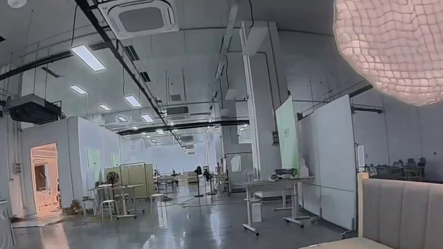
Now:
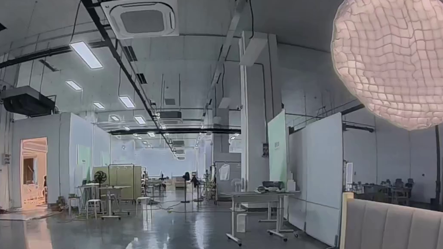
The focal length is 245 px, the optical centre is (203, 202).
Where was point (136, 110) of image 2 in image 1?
[143, 109]
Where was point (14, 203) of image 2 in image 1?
[29, 211]
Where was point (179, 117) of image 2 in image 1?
[186, 112]
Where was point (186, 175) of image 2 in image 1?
[198, 169]
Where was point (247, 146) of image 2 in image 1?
[257, 136]
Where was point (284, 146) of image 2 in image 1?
[294, 132]
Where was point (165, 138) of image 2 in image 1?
[174, 134]
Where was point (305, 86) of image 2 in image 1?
[310, 71]
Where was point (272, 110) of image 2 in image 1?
[279, 98]
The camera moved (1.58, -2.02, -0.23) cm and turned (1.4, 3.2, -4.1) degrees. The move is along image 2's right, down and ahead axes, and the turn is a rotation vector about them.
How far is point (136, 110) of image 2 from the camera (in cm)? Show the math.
Same point in image 1: (143, 109)
Lens distortion: too large to triangulate
Depth by eye ≈ 736.0 cm
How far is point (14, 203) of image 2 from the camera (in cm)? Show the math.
Same point in image 1: (29, 211)
Lens distortion: too large to triangulate
Depth by eye ≈ 605.3 cm
